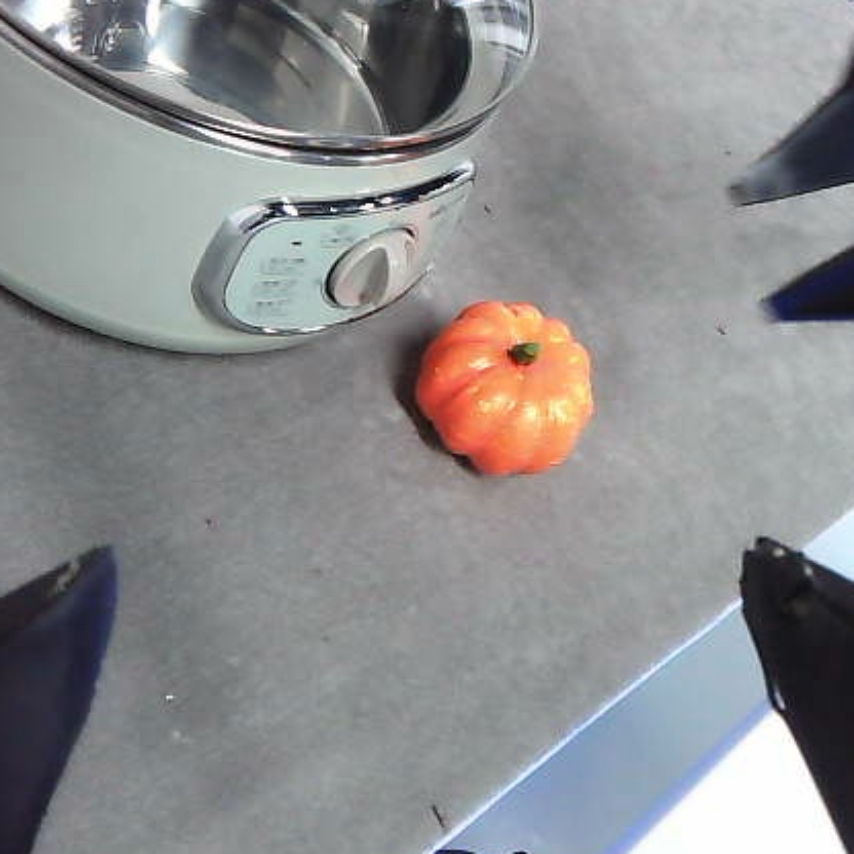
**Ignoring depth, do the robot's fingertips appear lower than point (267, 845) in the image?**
No

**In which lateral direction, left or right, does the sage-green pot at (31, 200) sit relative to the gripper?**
Left

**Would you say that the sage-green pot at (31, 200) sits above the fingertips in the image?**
Yes

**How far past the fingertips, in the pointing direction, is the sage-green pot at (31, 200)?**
215 mm

